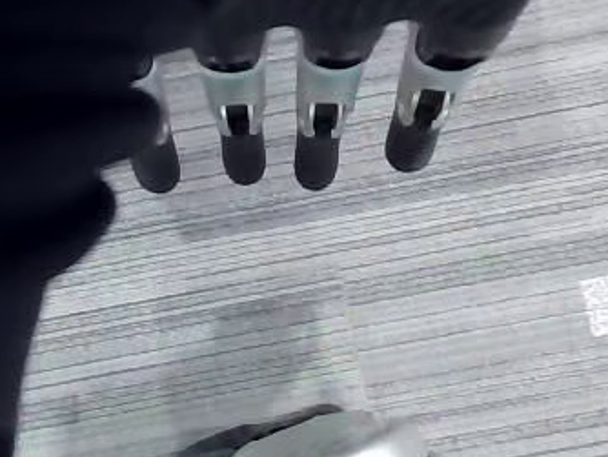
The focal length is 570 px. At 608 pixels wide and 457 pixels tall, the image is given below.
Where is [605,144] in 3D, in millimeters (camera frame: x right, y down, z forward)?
(316, -89, 647)

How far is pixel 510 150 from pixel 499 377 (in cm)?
23.5

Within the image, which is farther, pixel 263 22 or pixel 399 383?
pixel 399 383

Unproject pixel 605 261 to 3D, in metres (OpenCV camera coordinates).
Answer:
(0.298, 0.032, 0.614)

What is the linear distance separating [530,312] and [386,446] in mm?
370

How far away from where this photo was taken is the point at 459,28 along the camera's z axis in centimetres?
10.4

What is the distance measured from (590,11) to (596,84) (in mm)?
91

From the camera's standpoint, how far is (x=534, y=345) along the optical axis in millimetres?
592

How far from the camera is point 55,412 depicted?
0.535 meters

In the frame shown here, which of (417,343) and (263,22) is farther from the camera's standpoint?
(417,343)

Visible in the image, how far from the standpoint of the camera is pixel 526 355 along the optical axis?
1.931 ft

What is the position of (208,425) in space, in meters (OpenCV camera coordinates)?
(-0.091, 0.186, 0.547)

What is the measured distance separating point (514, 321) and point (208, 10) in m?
0.587

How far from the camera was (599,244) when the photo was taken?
0.619 metres

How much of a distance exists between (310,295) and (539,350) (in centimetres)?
22.5

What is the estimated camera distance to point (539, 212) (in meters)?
0.625

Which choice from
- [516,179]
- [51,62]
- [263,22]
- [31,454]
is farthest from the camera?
[516,179]

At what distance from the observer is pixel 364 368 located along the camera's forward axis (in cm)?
57.5

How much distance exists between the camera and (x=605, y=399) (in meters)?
0.581

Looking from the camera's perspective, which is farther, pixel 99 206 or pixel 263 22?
pixel 263 22

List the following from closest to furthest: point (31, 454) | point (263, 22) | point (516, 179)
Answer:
point (263, 22) → point (31, 454) → point (516, 179)

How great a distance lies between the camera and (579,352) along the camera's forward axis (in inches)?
23.30

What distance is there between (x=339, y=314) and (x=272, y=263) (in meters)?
0.084
